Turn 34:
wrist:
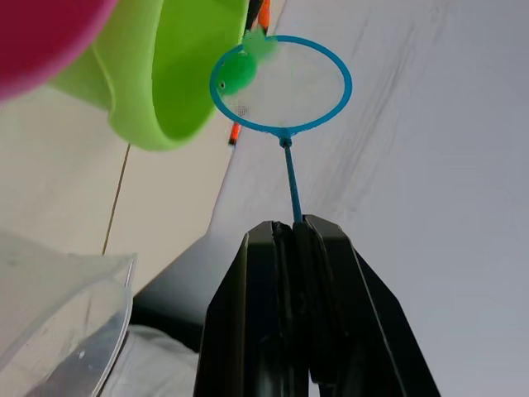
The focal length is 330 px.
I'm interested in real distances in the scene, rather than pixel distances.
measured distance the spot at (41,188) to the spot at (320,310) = 0.24 m.
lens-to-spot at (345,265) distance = 0.07 m.
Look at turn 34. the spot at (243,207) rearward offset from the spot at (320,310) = 0.68 m.
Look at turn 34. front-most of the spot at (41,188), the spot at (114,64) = The spot at (114,64).
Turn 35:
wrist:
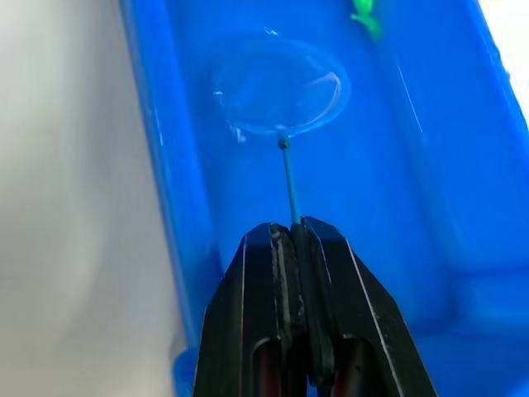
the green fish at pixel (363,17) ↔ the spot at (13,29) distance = 0.20 m.
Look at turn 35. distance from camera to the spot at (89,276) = 0.14 m.
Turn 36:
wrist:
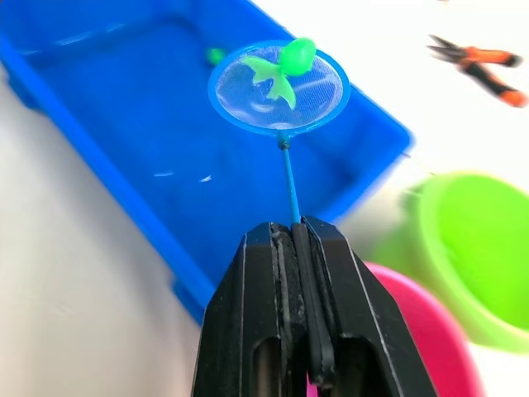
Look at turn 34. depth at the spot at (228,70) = 0.18 m.
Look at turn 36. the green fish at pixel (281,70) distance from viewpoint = 0.18 m.
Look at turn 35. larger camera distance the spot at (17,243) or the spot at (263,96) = The spot at (263,96).
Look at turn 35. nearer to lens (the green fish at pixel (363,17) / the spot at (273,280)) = The spot at (273,280).
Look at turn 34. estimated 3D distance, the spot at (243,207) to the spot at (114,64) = 0.63 m.
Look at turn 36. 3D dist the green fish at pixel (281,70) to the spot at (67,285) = 0.19 m.
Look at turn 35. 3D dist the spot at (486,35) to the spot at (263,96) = 0.12 m.
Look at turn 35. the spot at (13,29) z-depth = 0.15 m.
